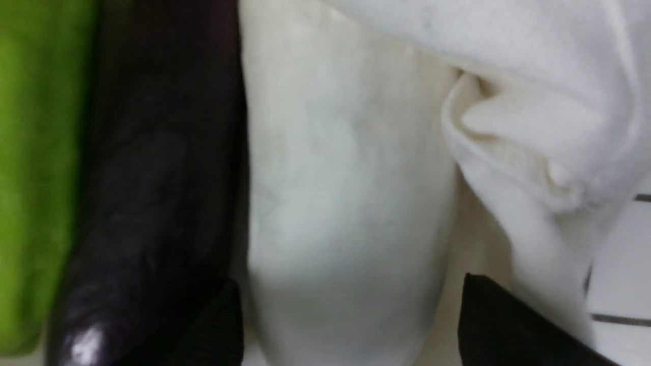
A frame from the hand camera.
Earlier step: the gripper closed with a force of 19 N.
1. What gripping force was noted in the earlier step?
The gripping force noted was 19 N.
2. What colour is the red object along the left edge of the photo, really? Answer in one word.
Green
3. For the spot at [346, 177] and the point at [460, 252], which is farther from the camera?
point at [460, 252]
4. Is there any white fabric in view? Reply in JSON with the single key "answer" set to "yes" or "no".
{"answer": "yes"}
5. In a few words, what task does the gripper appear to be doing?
Handling a white cloth item
